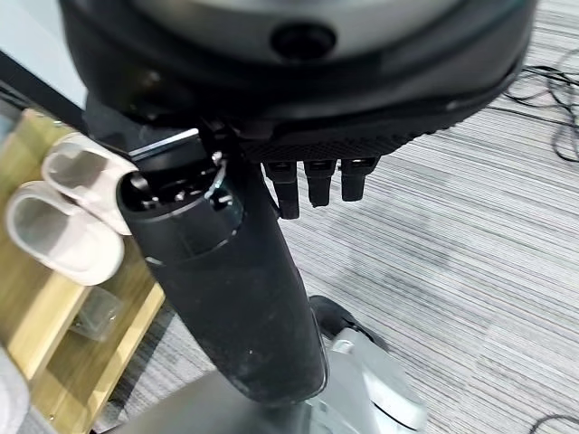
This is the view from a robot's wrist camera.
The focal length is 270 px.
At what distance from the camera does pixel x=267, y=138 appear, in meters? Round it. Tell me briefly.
Approximately 0.06 meters.

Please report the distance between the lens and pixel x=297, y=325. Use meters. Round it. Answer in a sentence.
Pixel x=297, y=325 sits about 0.08 meters away.

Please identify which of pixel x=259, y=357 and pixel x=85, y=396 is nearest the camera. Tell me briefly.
pixel x=259, y=357

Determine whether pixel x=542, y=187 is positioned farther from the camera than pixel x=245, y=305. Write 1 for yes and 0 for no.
1

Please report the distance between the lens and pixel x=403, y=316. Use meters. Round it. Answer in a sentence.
Pixel x=403, y=316 sits about 0.54 meters away.

